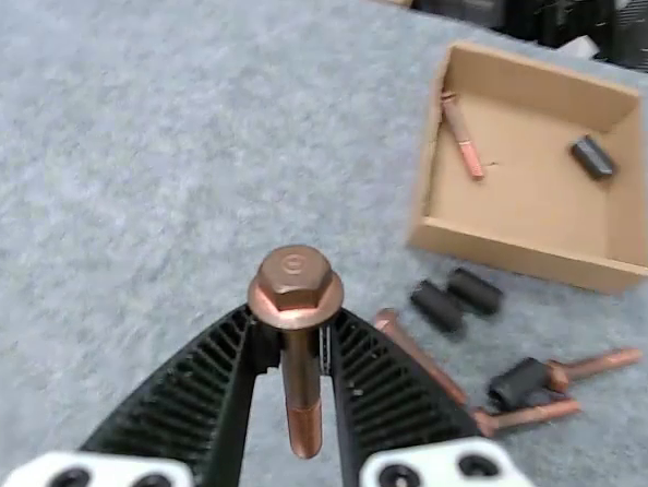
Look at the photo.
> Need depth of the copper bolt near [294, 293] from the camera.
about 11.3 centimeters
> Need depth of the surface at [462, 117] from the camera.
about 38.1 centimeters
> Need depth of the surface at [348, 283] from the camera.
about 32.4 centimeters
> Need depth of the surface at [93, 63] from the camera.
about 38.1 centimeters
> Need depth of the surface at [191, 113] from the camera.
about 37.0 centimeters
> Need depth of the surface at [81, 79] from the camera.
about 37.4 centimeters
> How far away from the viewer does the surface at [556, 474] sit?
about 28.9 centimeters
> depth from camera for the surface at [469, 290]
about 31.5 centimeters
